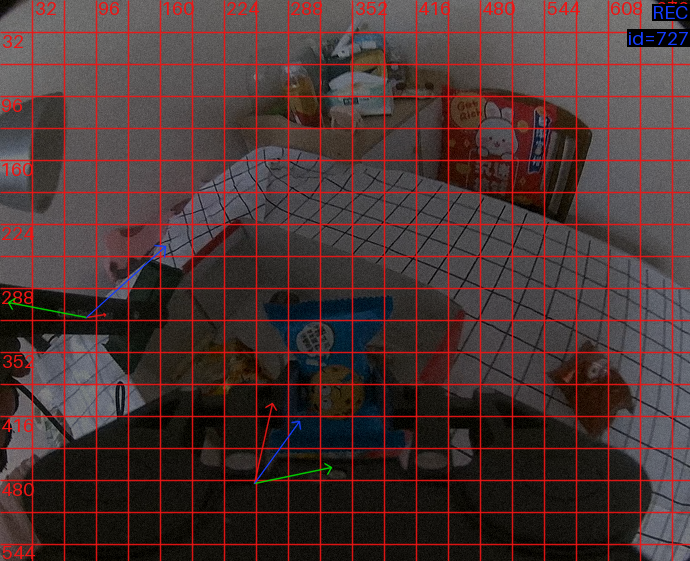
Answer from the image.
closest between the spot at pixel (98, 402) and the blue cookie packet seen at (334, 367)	the blue cookie packet seen at (334, 367)
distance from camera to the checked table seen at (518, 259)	38cm
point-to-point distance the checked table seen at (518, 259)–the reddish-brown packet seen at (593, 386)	21cm
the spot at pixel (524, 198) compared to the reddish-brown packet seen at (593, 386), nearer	the reddish-brown packet seen at (593, 386)
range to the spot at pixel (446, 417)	7cm
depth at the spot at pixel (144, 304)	18cm
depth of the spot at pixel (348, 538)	4cm
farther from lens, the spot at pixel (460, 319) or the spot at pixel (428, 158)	the spot at pixel (428, 158)
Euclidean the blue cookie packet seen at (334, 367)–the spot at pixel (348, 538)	10cm
